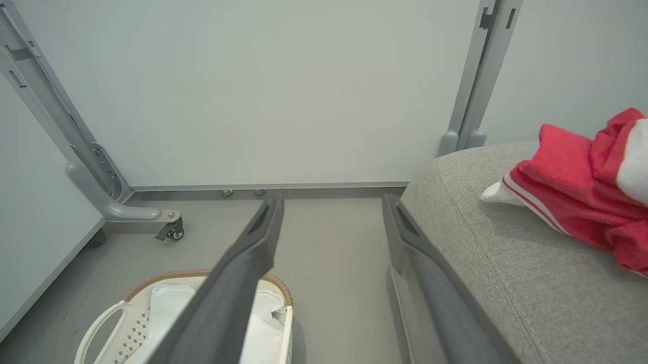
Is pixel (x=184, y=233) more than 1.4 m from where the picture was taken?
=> No
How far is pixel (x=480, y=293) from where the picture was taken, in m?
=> 0.224 m
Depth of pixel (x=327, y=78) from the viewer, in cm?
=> 55.0 cm
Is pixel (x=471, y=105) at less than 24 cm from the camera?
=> No
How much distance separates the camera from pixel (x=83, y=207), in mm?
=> 600 mm
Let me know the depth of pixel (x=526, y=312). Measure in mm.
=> 192 mm
